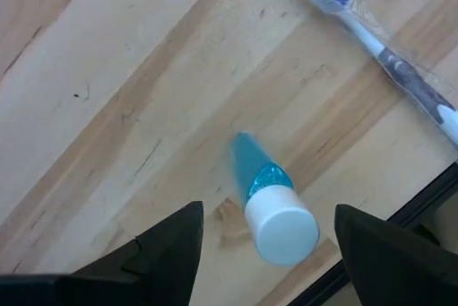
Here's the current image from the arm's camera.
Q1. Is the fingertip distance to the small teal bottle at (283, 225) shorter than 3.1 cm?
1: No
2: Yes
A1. 2

